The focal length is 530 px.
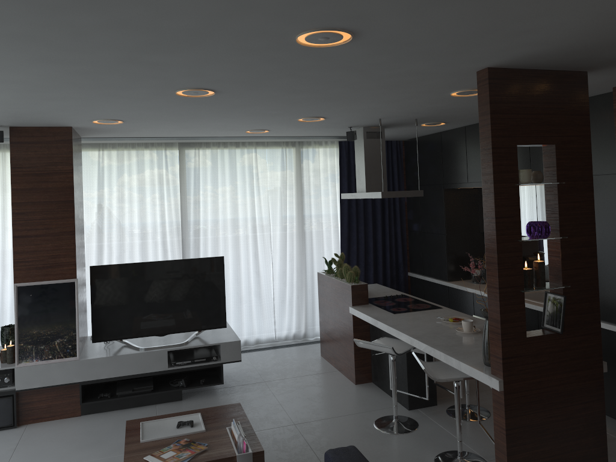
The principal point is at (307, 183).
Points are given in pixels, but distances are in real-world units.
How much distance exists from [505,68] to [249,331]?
471cm

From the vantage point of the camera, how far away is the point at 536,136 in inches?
124

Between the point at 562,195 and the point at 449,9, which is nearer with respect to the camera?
the point at 449,9

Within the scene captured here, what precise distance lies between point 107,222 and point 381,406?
146 inches

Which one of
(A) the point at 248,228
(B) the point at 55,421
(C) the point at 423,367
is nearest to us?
(C) the point at 423,367

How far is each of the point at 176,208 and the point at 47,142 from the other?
2014mm

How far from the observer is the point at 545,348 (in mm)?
3119

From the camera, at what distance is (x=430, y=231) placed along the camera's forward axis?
21.8ft

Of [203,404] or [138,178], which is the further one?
[138,178]

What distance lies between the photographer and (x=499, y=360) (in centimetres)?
305

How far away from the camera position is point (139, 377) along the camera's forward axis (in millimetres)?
5204

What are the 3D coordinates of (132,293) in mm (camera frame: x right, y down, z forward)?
(-1640, 1026, 4969)

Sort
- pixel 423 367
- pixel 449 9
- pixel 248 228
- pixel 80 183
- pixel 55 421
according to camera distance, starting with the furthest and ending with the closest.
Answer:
pixel 248 228 > pixel 80 183 > pixel 55 421 > pixel 423 367 > pixel 449 9

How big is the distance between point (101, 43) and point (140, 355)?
3.33 metres

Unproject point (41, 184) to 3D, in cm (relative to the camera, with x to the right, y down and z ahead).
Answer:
(-232, 1, 463)

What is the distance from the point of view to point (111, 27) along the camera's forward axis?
6.91 ft

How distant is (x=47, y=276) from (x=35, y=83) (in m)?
2.24

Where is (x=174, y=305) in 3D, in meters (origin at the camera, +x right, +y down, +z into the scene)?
(-1.27, 1.17, 5.08)

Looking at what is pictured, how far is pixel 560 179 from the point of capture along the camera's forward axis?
10.5 ft

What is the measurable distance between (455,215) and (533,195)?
1.03 m

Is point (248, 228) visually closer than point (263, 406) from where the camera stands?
No

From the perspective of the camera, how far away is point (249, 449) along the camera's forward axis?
320cm

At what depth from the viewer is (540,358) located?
311 cm
